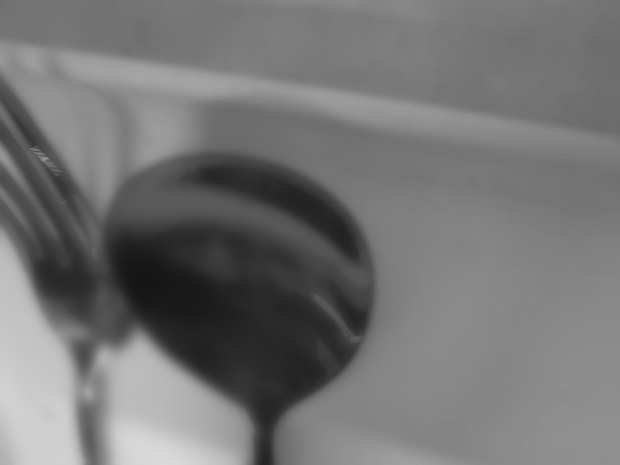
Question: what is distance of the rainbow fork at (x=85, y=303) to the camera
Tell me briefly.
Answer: The depth is 0.065m.

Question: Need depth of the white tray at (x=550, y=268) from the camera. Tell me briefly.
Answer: 0.057m from the camera.

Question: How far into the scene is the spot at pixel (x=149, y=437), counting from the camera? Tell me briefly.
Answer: It's 0.086m away.

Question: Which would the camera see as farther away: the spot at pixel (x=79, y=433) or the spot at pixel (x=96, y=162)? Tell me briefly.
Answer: The more distant is the spot at pixel (x=79, y=433).

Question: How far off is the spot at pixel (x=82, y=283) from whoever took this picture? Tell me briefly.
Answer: 0.064m, roughly.

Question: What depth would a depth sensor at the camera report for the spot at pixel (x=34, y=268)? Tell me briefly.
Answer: 0.062m from the camera.

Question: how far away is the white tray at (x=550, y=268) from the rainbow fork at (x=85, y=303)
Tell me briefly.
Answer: Around 0.077m.

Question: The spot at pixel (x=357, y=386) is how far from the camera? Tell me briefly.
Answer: Approximately 0.070m.

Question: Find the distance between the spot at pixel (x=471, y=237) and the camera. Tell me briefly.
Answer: Roughly 0.057m.

